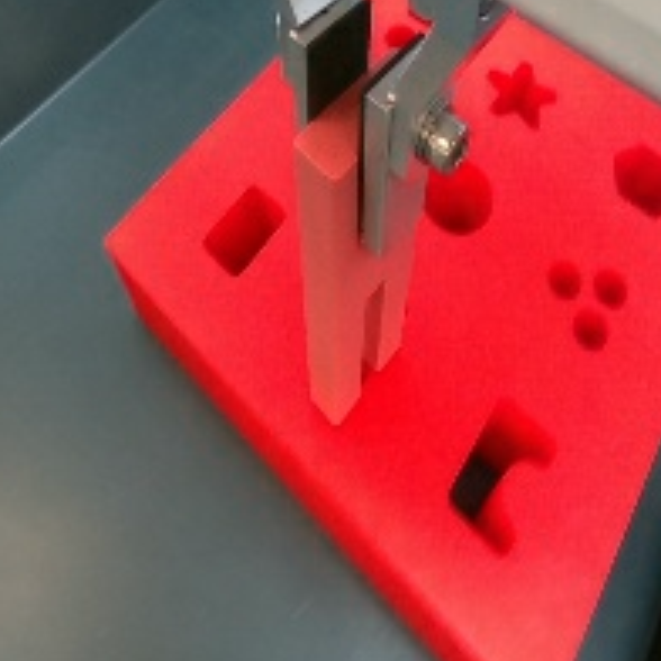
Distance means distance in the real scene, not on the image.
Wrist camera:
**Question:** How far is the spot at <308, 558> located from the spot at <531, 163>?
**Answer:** 6.9 in

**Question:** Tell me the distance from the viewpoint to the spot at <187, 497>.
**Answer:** 9.8 in

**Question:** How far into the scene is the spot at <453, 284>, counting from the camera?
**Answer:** 9.1 in

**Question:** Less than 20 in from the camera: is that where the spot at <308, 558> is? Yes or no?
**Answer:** Yes

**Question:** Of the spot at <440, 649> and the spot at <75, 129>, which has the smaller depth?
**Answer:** The spot at <440, 649>

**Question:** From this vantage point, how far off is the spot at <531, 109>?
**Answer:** 11.3 in

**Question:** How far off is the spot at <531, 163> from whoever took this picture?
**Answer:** 10.1 in

